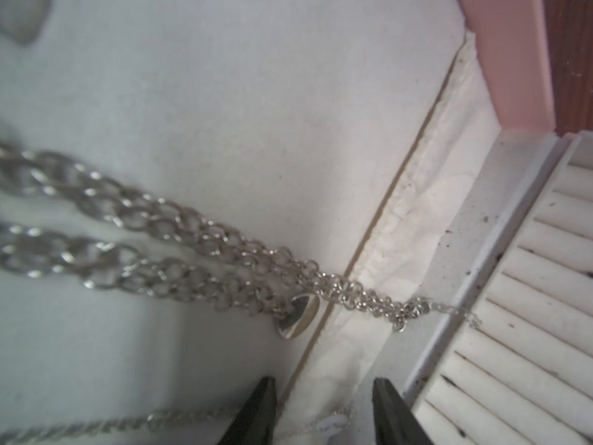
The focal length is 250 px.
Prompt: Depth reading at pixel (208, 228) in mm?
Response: 70 mm

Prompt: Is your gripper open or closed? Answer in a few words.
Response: It is open

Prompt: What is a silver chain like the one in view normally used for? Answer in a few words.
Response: Wearing as jewelry

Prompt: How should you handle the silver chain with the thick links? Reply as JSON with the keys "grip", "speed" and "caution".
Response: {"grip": "pinch gently", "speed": "slow", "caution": "avoid snagging or tangling the links"}

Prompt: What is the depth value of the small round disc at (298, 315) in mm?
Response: 92 mm

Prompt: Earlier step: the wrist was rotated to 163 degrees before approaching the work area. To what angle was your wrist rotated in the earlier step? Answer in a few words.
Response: 163 degrees

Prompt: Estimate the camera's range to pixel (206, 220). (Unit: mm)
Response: 69 mm

